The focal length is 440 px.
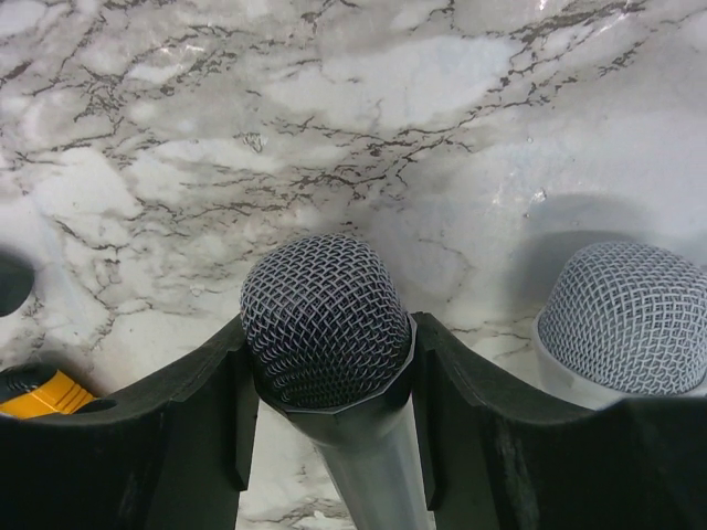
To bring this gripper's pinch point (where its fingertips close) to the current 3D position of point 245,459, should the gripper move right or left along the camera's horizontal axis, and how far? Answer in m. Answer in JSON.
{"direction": "left", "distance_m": 0.025}

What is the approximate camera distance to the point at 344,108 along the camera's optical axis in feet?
0.46

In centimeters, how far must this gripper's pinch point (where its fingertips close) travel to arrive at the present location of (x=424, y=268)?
3.9

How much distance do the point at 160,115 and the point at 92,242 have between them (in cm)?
6.5

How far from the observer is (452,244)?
6.15 inches

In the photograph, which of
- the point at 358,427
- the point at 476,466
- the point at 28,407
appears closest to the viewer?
the point at 476,466

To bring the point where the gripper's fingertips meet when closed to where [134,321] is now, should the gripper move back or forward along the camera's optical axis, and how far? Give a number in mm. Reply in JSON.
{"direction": "forward", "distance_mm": 44}

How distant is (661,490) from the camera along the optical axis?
0.110 feet

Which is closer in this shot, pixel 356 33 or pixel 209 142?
pixel 356 33

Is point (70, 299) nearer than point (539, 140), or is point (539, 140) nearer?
point (539, 140)

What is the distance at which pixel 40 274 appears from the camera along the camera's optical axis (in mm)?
188

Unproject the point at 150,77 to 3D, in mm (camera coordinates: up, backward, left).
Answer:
(64, -144, 69)

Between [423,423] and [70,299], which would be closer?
[423,423]

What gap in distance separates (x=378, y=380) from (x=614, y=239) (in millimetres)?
98

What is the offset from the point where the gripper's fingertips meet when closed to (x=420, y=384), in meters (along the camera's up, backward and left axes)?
(-0.015, 0.023, -0.025)

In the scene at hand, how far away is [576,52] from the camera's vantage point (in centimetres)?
12.4

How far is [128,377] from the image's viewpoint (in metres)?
0.21

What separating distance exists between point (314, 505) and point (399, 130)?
0.661ft

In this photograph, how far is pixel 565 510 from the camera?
1.94 inches

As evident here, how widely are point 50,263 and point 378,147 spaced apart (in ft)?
0.49

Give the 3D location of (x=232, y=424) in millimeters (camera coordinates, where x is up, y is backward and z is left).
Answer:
(-40, -109, 31)

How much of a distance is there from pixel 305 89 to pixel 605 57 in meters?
0.09

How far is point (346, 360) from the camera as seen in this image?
11.2 cm

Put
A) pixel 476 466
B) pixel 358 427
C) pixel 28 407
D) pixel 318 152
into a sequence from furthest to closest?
pixel 28 407, pixel 318 152, pixel 358 427, pixel 476 466

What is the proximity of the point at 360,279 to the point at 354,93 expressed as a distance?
0.202 feet

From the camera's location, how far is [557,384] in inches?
5.18

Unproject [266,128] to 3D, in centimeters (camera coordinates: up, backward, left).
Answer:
(4.7, -14.6, 3.0)
